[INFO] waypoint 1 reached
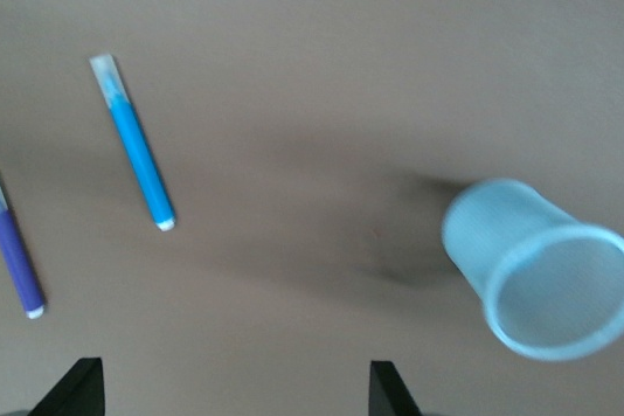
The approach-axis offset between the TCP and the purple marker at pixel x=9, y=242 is 20.0 centimetres.
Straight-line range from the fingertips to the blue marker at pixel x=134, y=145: 21.7 centimetres.
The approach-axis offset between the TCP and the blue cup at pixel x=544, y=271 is 17.0 centimetres.
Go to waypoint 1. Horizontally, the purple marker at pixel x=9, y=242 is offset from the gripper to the left.
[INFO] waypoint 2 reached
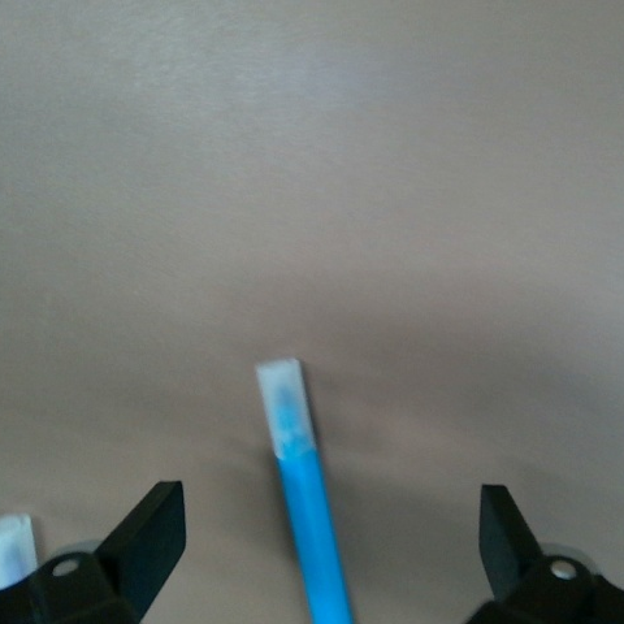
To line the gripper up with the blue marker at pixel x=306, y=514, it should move 1.4 centimetres left and 2.0 centimetres down.
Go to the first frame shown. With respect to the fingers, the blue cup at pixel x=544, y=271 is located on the right.
